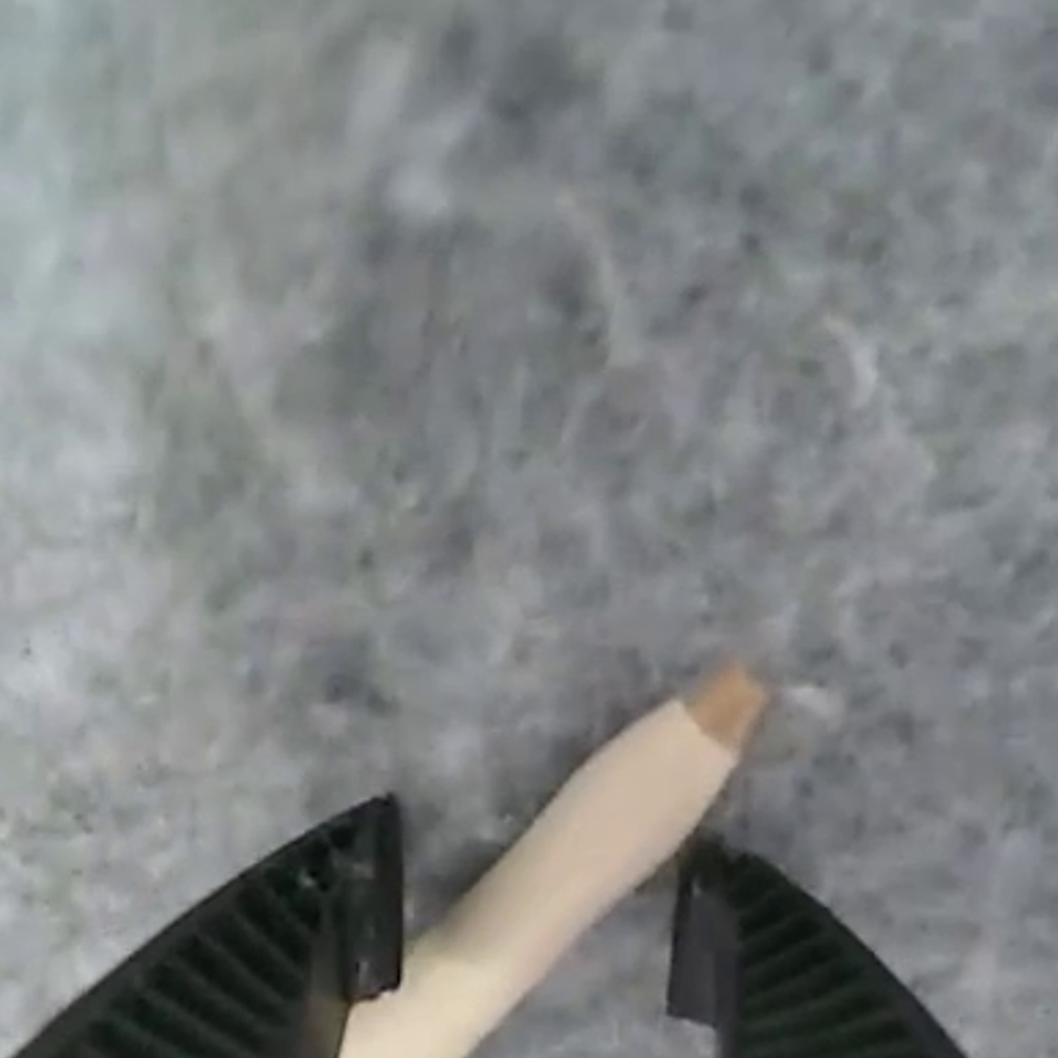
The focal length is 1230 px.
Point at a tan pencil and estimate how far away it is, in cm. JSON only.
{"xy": [634, 801], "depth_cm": 11.0}
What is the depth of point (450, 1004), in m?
0.116
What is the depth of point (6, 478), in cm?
10.9
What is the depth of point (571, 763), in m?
0.116
